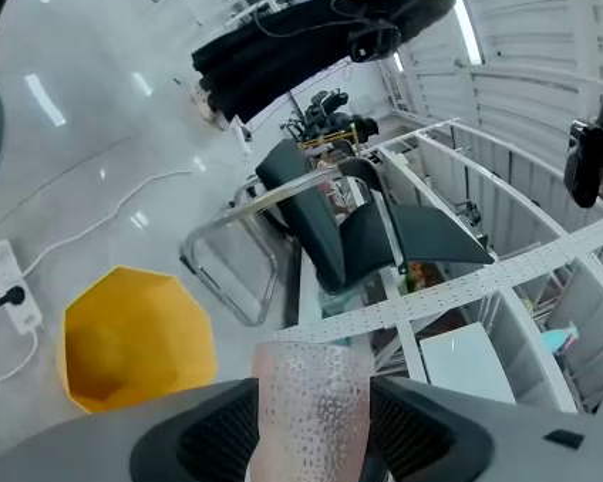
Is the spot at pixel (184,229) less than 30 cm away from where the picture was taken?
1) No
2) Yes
1) No
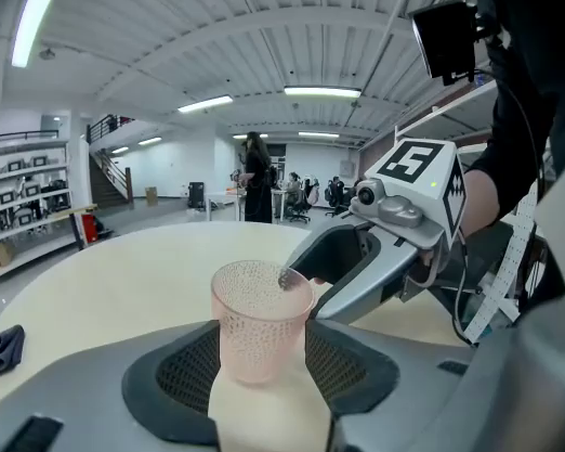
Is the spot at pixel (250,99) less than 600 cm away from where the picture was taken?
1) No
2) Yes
2) Yes
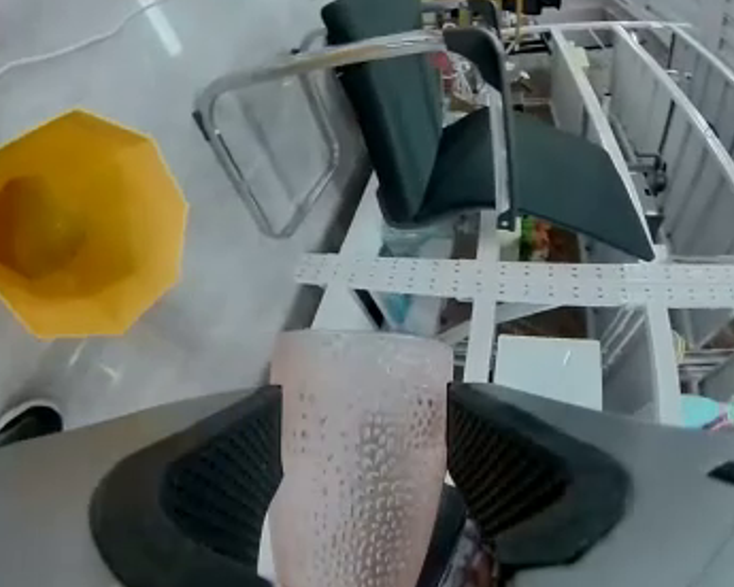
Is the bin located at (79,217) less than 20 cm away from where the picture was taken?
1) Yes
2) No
2) No
